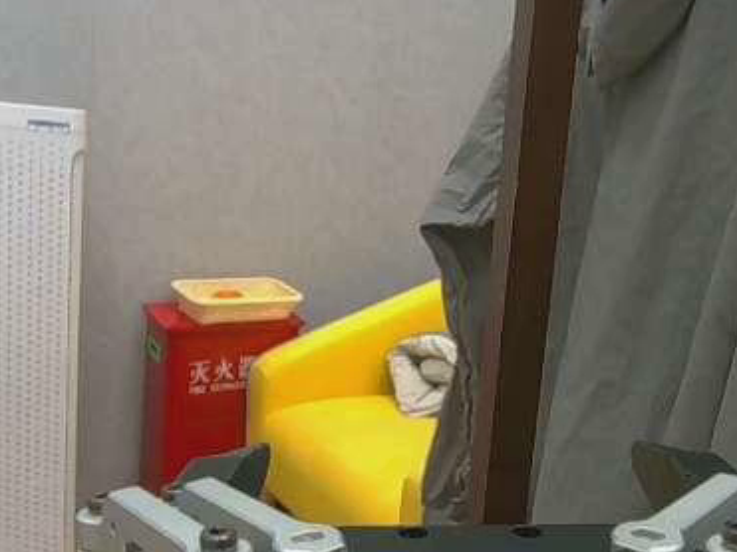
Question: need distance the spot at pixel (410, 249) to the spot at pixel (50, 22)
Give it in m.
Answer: Close to 1.12 m.

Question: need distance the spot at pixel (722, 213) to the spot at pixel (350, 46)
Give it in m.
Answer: Close to 1.83 m.

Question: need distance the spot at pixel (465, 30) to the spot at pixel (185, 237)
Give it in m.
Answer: Close to 1.02 m.

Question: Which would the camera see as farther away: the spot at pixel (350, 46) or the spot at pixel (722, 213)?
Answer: The spot at pixel (350, 46) lies farther out.

